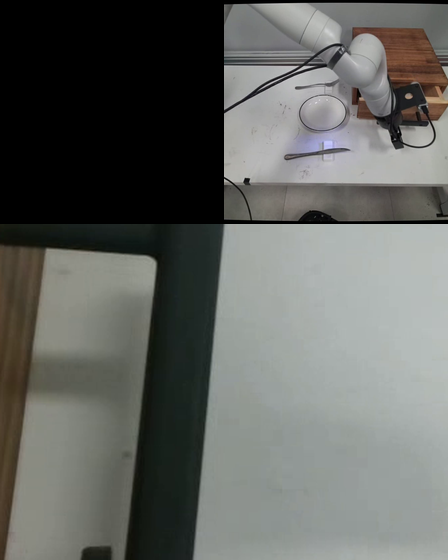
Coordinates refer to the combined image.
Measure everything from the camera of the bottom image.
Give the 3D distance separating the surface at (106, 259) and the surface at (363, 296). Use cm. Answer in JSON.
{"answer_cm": 8.4}
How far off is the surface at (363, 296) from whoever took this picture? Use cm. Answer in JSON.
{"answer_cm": 26.4}
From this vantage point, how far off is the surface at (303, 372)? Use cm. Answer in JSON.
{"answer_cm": 25.8}
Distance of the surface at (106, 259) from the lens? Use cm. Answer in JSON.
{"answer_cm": 26.6}
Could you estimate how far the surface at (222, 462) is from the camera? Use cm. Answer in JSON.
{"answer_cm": 25.1}
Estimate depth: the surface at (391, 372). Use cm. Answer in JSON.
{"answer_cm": 25.8}
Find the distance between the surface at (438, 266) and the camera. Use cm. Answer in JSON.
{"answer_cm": 26.6}
